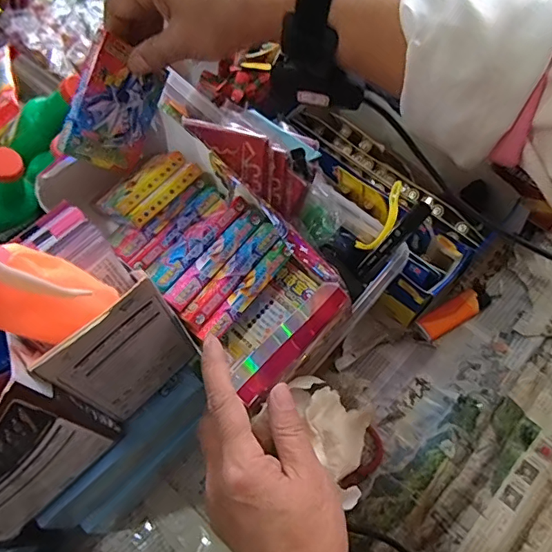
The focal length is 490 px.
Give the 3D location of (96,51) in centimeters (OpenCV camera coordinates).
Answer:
(-12.4, -15.6, 34.2)

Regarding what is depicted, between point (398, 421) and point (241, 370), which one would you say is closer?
point (241, 370)

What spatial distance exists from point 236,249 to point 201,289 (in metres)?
0.04

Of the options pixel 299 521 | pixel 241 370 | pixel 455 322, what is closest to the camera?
pixel 299 521

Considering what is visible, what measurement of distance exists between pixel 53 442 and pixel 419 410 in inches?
12.88

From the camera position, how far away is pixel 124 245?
36.4 centimetres

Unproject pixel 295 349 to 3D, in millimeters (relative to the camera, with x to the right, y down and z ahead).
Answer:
(13, 47, 316)

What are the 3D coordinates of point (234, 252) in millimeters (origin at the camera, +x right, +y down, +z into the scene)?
(-29, -16, 344)

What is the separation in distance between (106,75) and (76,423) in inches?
9.40

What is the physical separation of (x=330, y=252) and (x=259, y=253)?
10.7cm

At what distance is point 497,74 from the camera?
0.26m

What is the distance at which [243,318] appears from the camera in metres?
0.35

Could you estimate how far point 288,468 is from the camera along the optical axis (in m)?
0.28

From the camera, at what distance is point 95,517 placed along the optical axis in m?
0.40

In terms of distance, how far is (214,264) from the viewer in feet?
1.11

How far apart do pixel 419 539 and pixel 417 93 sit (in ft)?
1.20

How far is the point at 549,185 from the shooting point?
29.6 centimetres

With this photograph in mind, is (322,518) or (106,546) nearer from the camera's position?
(322,518)

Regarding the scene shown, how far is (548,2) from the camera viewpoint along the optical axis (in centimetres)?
25.2

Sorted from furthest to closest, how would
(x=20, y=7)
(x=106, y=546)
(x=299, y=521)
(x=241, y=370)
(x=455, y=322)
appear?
(x=20, y=7) → (x=455, y=322) → (x=106, y=546) → (x=241, y=370) → (x=299, y=521)

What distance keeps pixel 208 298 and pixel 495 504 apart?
0.33m

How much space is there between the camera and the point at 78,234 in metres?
0.31

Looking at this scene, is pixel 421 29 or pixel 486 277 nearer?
pixel 421 29
